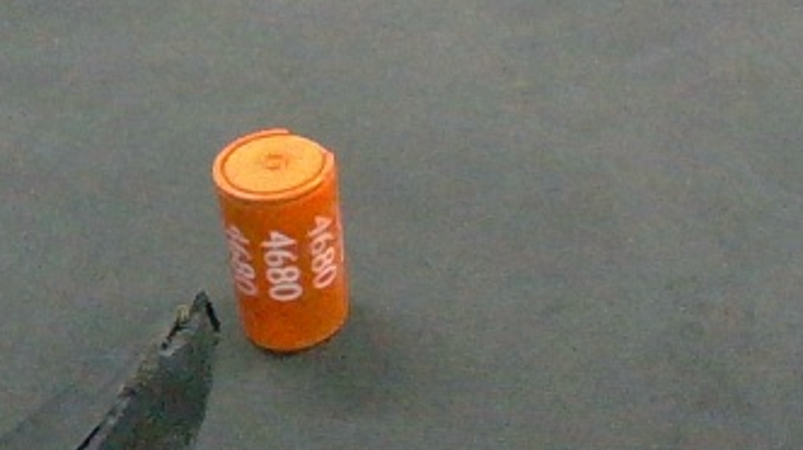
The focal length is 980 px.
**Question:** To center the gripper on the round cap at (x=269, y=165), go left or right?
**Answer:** Left.

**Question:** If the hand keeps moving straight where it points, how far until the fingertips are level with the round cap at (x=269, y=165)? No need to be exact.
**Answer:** 23 centimeters.

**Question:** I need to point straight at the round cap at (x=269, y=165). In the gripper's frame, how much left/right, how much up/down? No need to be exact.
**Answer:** Left: 10 centimeters, down: 13 centimeters.

